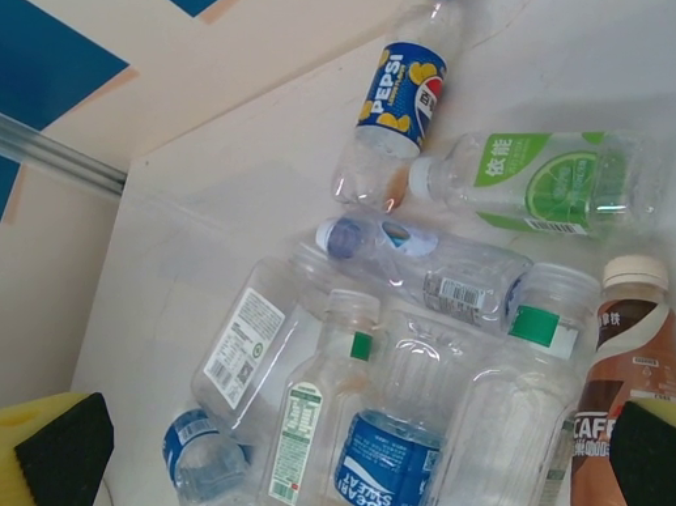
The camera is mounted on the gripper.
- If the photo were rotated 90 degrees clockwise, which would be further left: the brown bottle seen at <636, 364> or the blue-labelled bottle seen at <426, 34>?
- the brown bottle
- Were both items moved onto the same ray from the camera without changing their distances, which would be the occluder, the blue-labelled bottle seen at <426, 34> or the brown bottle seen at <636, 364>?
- the brown bottle
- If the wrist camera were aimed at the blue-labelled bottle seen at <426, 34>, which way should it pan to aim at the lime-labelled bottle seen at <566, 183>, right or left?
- right
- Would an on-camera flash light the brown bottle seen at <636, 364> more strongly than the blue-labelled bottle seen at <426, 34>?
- yes
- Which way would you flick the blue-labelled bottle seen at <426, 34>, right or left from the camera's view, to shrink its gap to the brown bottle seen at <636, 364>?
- right
